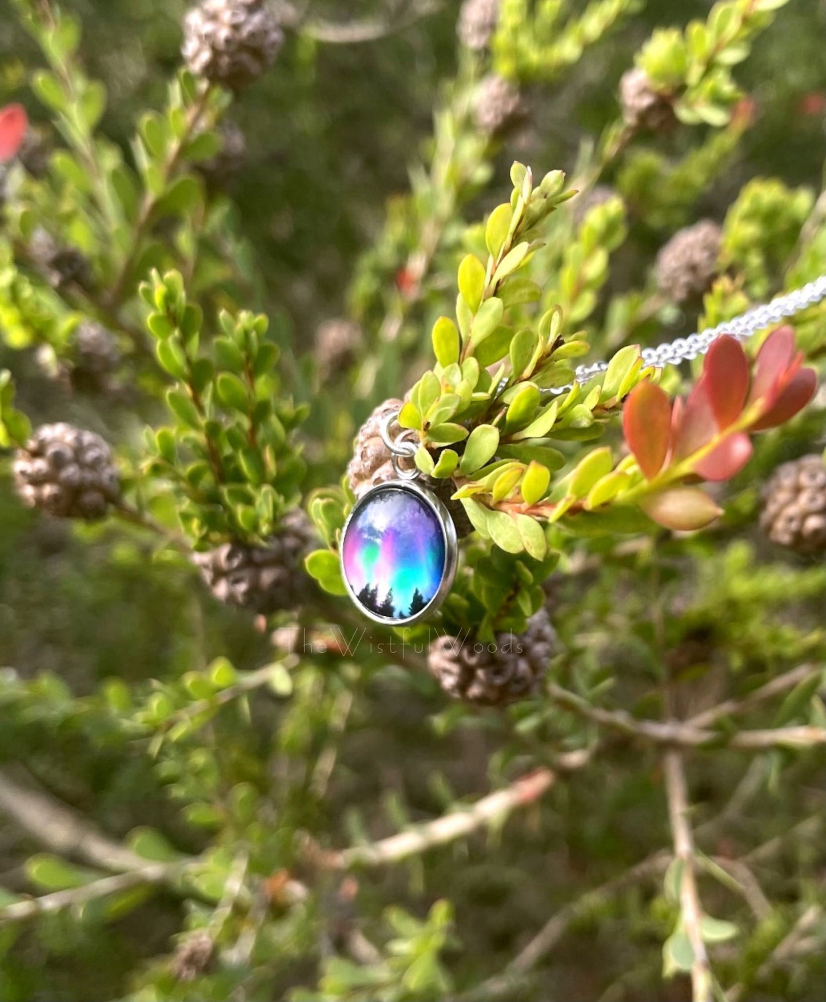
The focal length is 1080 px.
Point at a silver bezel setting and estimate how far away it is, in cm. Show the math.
Position in the image: (447, 549)
Endpoints: (407, 625), (411, 480)
Apparent size = √((411 - 407)² + (625 - 480)²) = 145 px
Real size ≈ 1.2 cm
Depth = focal length × real size / apparent size = 1080 × 1.2 / 145 = 8.9 cm
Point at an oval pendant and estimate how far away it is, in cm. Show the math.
Position in the image: (398, 553)
Endpoints: (395, 625), (401, 481)
Apparent size = √((401 - 395)² + (625 - 481)²) = 144 px
Real size ≈ 1.2 cm
Depth = focal length × real size / apparent size = 1080 × 1.2 / 144 = 9.0 cm
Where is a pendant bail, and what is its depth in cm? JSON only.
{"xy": [400, 447], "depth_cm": 9.0}
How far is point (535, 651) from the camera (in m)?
0.099
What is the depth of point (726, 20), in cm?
12.1
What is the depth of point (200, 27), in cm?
12.0
